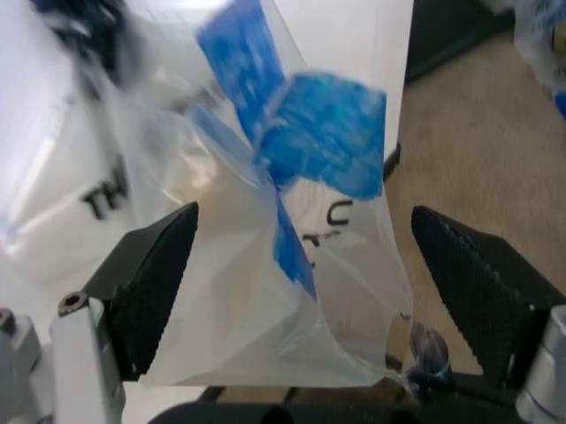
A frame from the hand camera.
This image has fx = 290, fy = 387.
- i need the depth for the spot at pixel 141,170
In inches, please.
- Maybe 11.3 inches.
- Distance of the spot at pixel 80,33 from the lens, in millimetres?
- Estimated at 218 millimetres.
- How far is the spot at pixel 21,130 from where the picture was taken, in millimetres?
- The camera is 233 millimetres from the spot at pixel 21,130.
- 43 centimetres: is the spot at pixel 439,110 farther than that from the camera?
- yes
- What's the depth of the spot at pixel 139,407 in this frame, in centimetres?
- That's 46.1 centimetres.
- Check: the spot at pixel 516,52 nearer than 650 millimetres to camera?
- no
